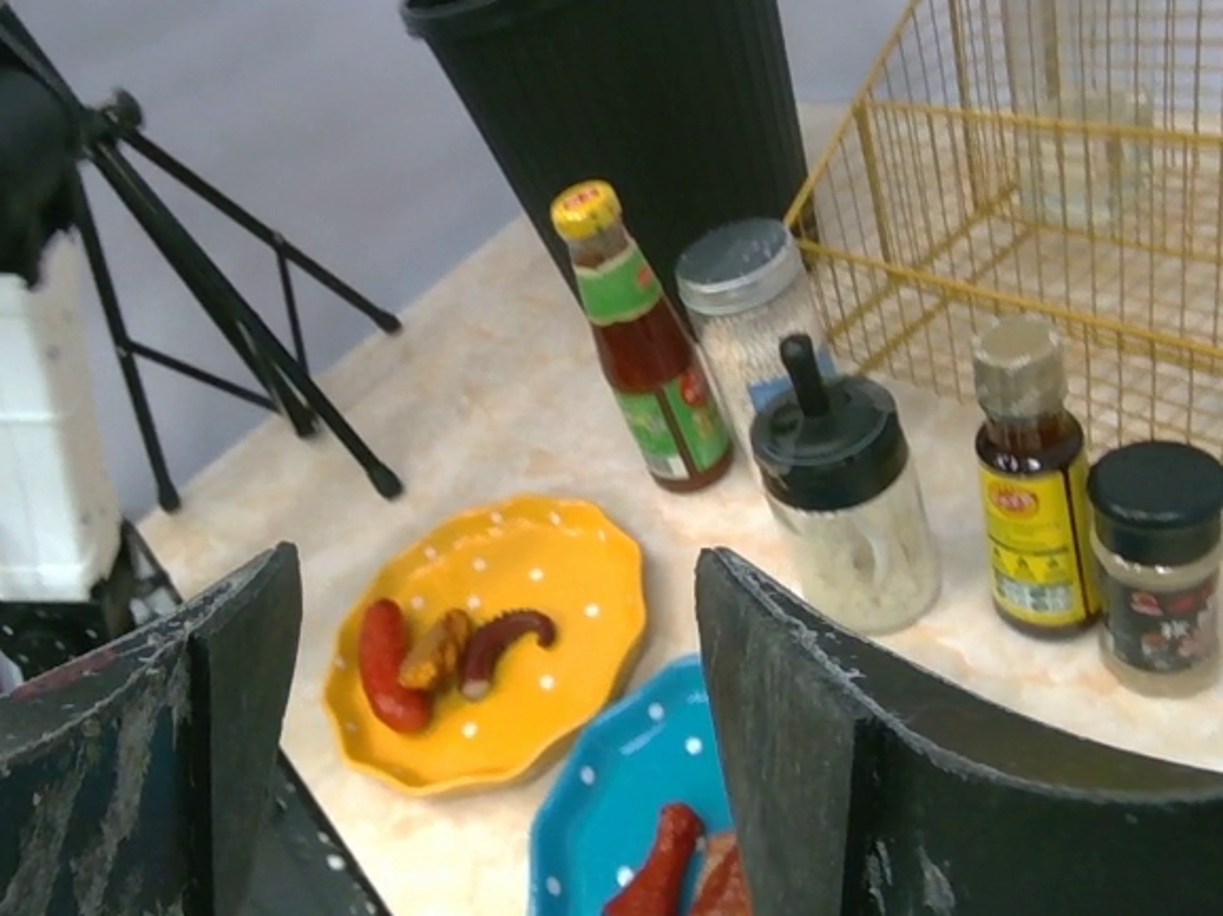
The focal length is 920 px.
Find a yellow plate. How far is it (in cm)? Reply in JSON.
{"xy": [530, 555], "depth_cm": 55.3}
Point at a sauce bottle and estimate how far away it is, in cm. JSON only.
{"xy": [654, 377], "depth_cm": 49.4}
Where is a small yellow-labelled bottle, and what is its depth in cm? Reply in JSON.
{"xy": [1027, 441], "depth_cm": 32.7}
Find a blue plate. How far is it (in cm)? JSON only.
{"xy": [642, 766], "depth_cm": 41.4}
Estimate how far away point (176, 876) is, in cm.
9.3
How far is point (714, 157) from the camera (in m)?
0.56
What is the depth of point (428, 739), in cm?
48.1
